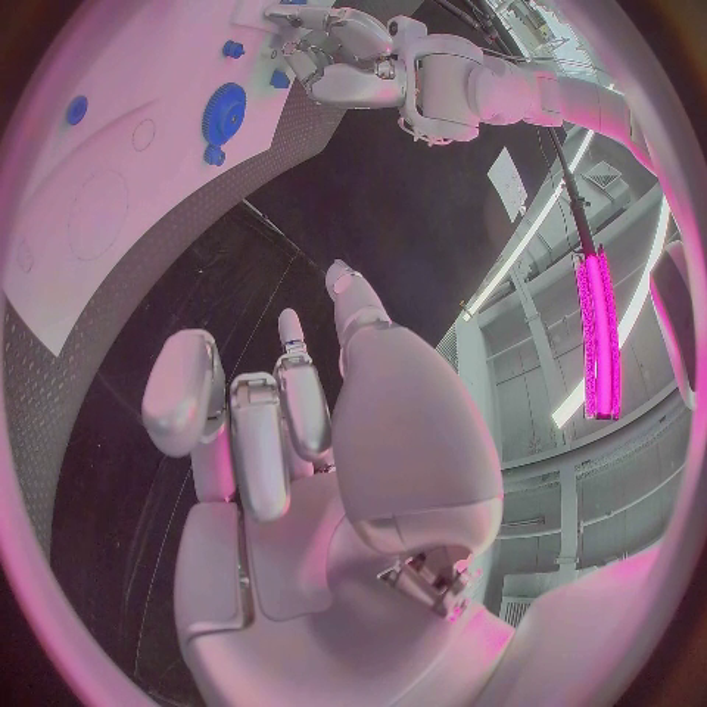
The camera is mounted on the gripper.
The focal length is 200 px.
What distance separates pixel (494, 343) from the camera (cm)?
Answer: ~256.7 centimeters
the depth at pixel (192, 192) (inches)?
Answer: ~6.7 inches
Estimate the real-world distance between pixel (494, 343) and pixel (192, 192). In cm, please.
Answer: ~343.1 centimeters
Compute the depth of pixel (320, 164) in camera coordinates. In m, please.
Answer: ~0.740 meters
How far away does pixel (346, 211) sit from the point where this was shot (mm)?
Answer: ~847 millimeters
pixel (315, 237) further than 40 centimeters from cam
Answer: Yes
